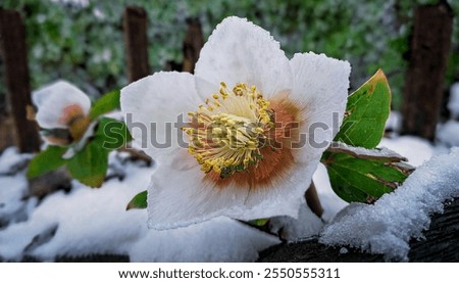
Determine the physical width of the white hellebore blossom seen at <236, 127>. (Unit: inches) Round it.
About 3 inches
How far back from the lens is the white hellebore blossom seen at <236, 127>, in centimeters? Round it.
About 24 centimeters
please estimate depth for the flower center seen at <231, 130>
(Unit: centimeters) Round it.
About 24 centimeters
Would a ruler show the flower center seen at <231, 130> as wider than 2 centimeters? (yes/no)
Yes
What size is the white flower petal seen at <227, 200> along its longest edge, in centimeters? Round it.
About 5 centimeters
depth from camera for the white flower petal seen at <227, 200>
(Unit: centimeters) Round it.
About 23 centimeters
